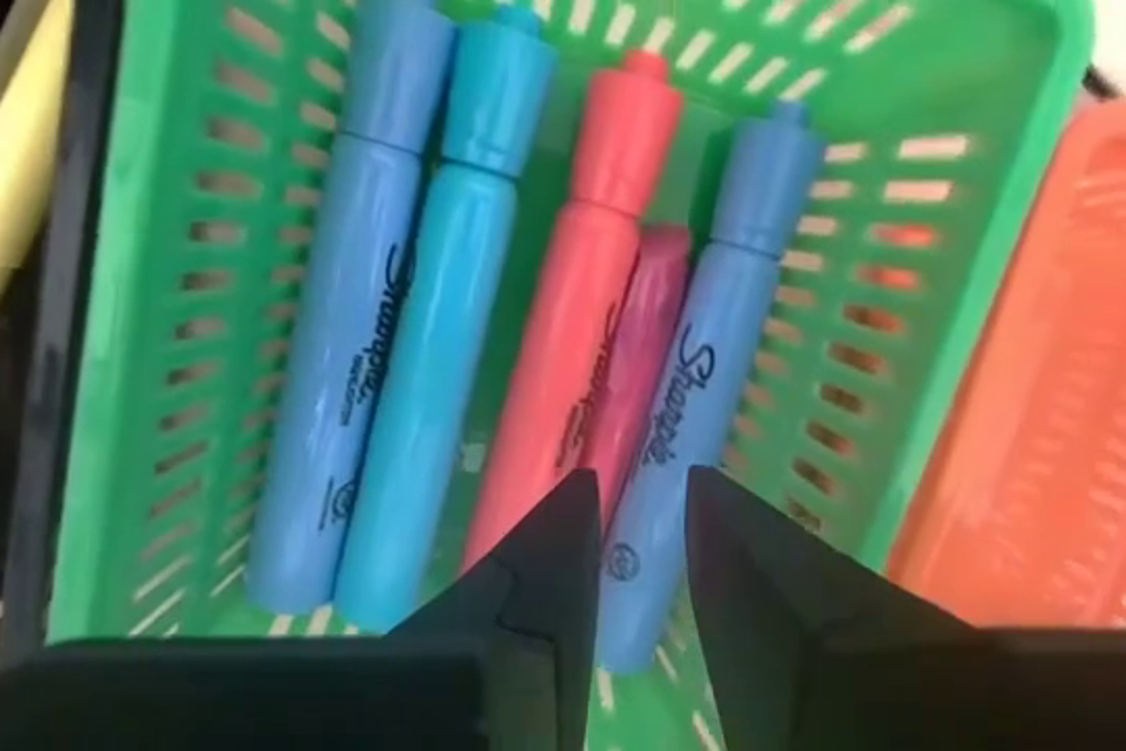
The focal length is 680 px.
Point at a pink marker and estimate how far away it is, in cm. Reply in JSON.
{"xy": [632, 107], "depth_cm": 12.4}
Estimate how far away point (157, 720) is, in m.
0.04
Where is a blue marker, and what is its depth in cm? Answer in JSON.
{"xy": [776, 157], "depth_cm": 12.8}
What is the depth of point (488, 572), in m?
0.07
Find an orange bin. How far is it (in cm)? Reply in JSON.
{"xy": [1081, 524], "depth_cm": 17.2}
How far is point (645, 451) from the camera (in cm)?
13.9
